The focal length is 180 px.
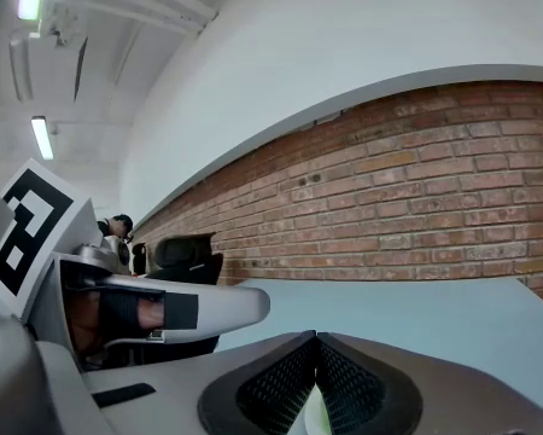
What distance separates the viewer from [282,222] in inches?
33.52

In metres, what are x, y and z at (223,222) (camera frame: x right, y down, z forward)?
(-0.302, 0.031, 1.172)

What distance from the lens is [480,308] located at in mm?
209

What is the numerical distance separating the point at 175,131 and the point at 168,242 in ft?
3.257

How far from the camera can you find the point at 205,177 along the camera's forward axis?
47.75 inches

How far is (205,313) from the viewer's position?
88 millimetres

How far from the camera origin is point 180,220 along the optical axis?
5.394ft

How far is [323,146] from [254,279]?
74.8 centimetres

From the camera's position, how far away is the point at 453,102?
36.8cm

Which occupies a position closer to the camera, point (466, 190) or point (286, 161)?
point (466, 190)

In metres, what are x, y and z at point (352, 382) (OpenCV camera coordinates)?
(0.032, 0.073, 0.056)

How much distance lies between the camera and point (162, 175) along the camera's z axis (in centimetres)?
154.8

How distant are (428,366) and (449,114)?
0.734 metres

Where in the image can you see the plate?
(317, 421)

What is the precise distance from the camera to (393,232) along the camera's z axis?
52.5cm

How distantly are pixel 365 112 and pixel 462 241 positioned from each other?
0.571m

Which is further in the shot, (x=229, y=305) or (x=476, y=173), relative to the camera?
(x=476, y=173)

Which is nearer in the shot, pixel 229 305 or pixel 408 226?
pixel 229 305
